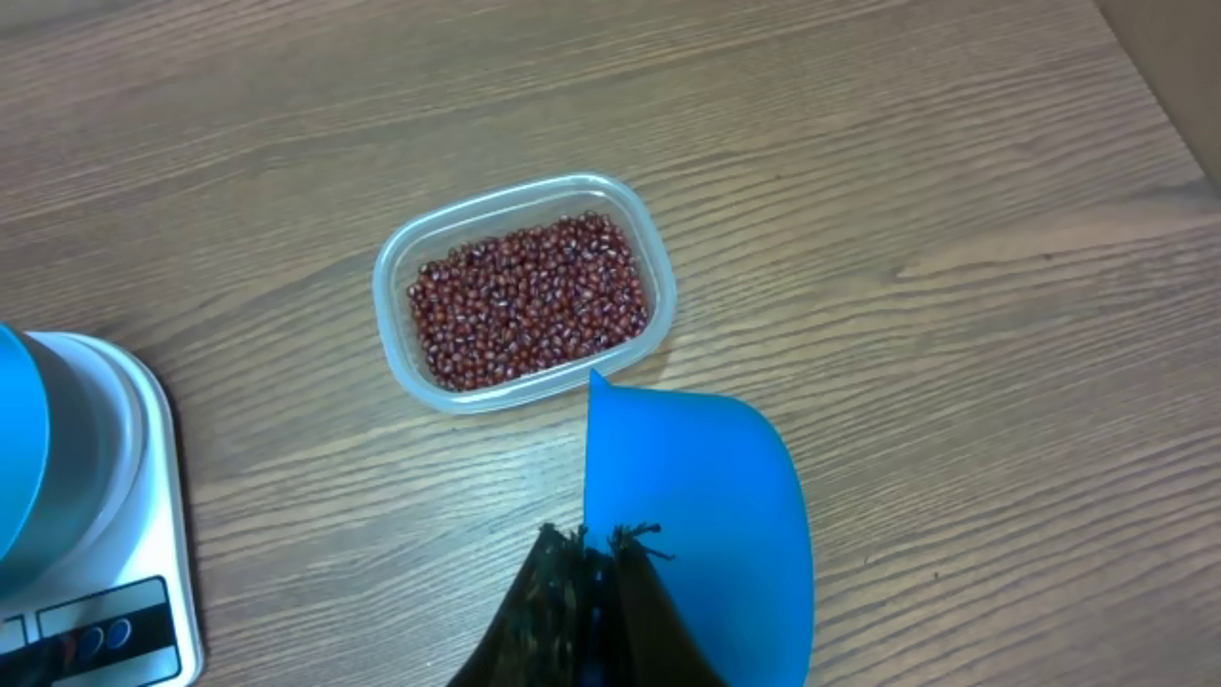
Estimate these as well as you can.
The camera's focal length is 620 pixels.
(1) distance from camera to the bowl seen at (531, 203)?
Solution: 36.2 centimetres.
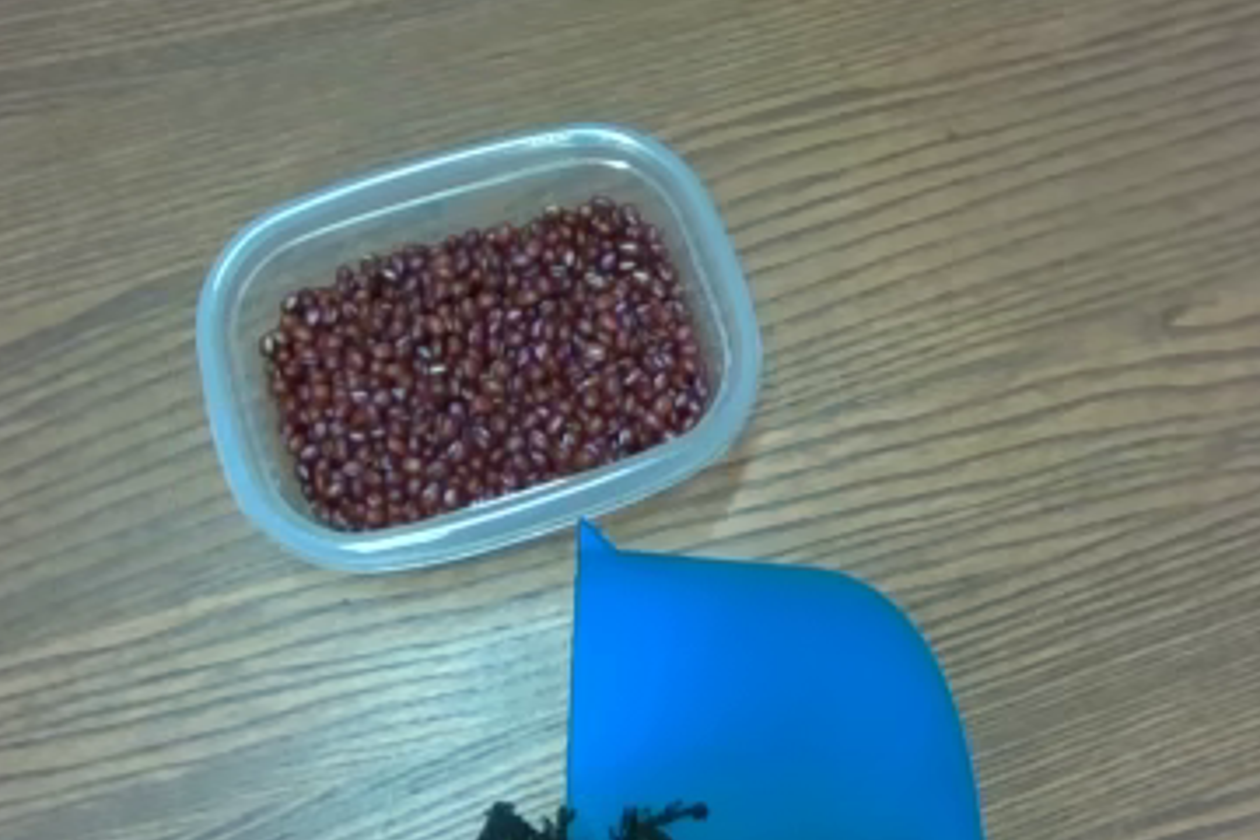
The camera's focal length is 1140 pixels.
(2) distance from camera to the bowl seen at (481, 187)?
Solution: 35.6 centimetres.
